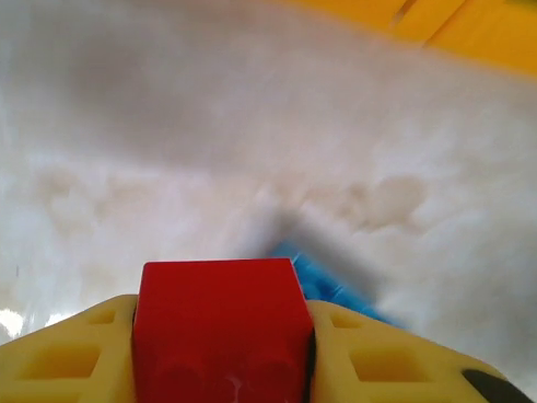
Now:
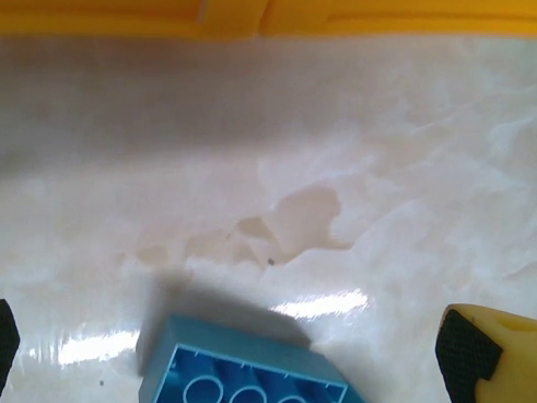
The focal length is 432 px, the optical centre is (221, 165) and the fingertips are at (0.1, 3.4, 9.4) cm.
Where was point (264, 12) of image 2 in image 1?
[434, 33]
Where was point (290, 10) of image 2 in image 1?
[454, 35]
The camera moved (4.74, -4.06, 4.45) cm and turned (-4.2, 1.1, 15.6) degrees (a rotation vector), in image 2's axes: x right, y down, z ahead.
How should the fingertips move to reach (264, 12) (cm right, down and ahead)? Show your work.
Match in image 1: (434, 33)
Lens distortion: small
Without the rotation = (434, 33) rotated by (4.2, -1.1, -15.6) degrees = (382, -54)
Parallax in x = 382 - 264 = 118 px
Pixels from centre = 382 - 221 = 161 px
Depth = (focal length * move right - pixels from centre * move ahead) / parallax = (432 * 4.74 - 161 * 4.45) / 118 = (2047.68 - 716.45) / 118 = 1331.23 / 118 = 11.3 cm
Right of the camera = (x - centre x) * depth / focal length = (264 - 221) * 11.3 / 432 = 1.1 cm
Down from the camera = (y - centre y) * depth / focal length = (12 - 165) * 11.3 / 432 = -4.0 cm
From the fingertips = (right, down, depth) - fingertips = (1.1, -4.0, 11.3) - (0.1, 3.4, 9.4) = (1.0, -7.4, 1.9) cm
Would the fingertips close on that exact spot? no
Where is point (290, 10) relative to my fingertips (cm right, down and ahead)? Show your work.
Match in image 1: (454, 35)
Lens distortion: small
Without the rotation = (454, 35) rotated by (4.2, -1.1, -15.6) degrees = (402, -57)
Parallax in x = 402 - 290 = 112 px
Pixels from centre = 402 - 221 = 181 px
Depth = (focal length * move right - pixels from centre * move ahead) / parallax = (432 * 4.74 - 181 * 4.45) / 112 = (2047.68 - 805.45) / 112 = 1242.23 / 112 = 11.1 cm
Right of the camera = (x - centre x) * depth / focal length = (290 - 221) * 11.1 / 432 = 1.8 cm
Down from the camera = (y - centre y) * depth / focal length = (10 - 165) * 11.1 / 432 = -4.0 cm
From the fingertips = (right, down, depth) - fingertips = (1.8, -4.0, 11.1) - (0.1, 3.4, 9.4) = (1.7, -7.4, 1.7) cm
Would the fingertips close on that exact spot? no
